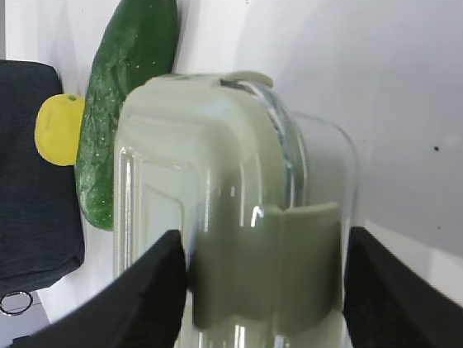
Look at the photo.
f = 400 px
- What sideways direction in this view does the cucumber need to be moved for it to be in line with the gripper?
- right
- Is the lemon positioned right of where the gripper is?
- nope
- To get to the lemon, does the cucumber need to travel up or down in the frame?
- down
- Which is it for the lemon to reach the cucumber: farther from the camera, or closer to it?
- closer
